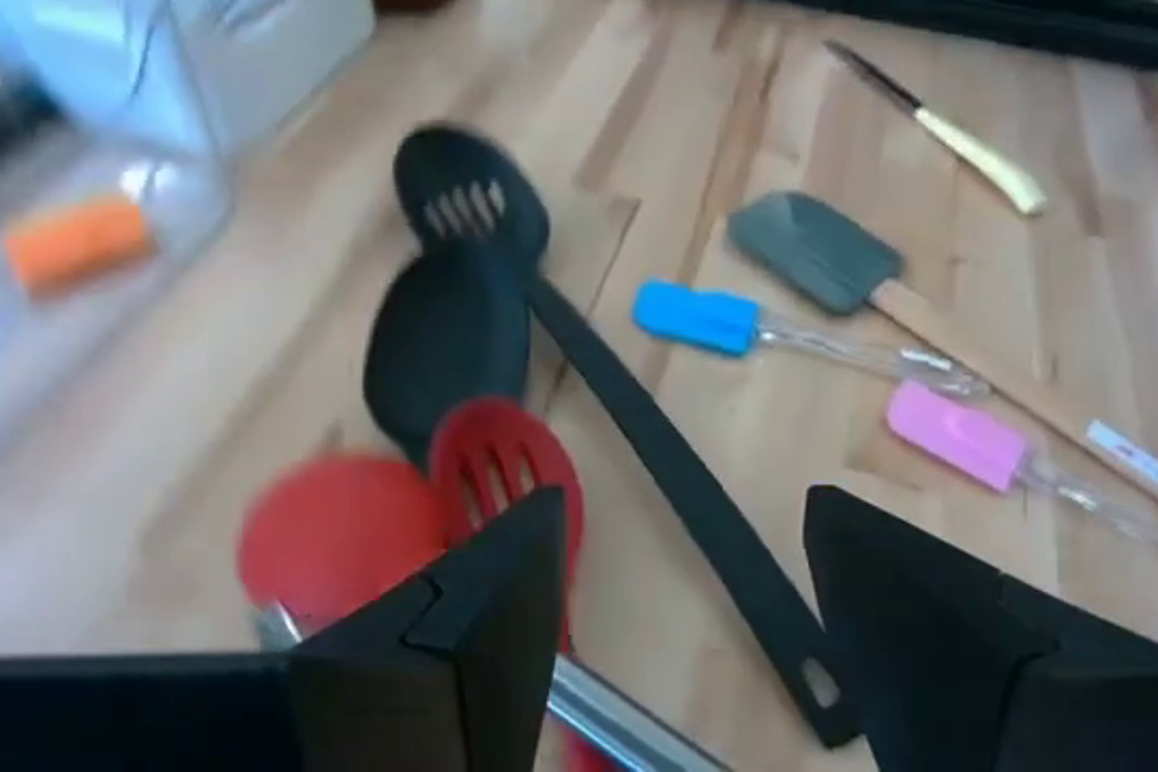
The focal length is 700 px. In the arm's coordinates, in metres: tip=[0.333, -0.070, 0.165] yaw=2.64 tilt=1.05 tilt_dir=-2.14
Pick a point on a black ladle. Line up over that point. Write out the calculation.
Black ladle: pixel (444, 352)
Where the gripper would land: (610, 729)
Offset right in the image: about -0.075 m
Offset up in the image: about 0.151 m
Image right, in the arm's axes = (cos(yaw), sin(yaw)) = (cos(2.64), sin(2.64)) = (-0.877, 0.481)
Image up, in the arm's axes = (-sin(yaw), cos(yaw)) = (-0.481, -0.877)
Move = offset right * image right + offset up * image up = -0.075 * (-0.877, 0.481) + 0.151 * (-0.481, -0.877) = (-0.007, -0.169) m
Goal = tip + move = (0.333, -0.070) + (-0.007, -0.169) = (0.326, -0.239) m
Distance to move = sqrt((-0.007)^2 + (-0.169)^2) = 0.169 m
Lined up before the move (within 0.02 m)? 0.169 >= 0.02, so no
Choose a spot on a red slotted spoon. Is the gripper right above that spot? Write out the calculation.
Red slotted spoon: pixel (505, 455)
Where the gripper would land: (610, 729)
Offset right in the image: about -0.044 m
Offset up in the image: about 0.105 m
Image right, in the arm's axes = (cos(yaw), sin(yaw)) = (cos(2.64), sin(2.64)) = (-0.877, 0.481)
Image up, in the arm's axes = (-sin(yaw), cos(yaw)) = (-0.481, -0.877)
Move = offset right * image right + offset up * image up = -0.044 * (-0.877, 0.481) + 0.105 * (-0.481, -0.877) = (-0.012, -0.113) m
Goal = tip + move = (0.333, -0.070) + (-0.012, -0.113) = (0.321, -0.183) m
Distance to move = sqrt((-0.012)^2 + (-0.113)^2) = 0.114 m
Lined up (within 0.02 m)? 0.114 >= 0.02, so no
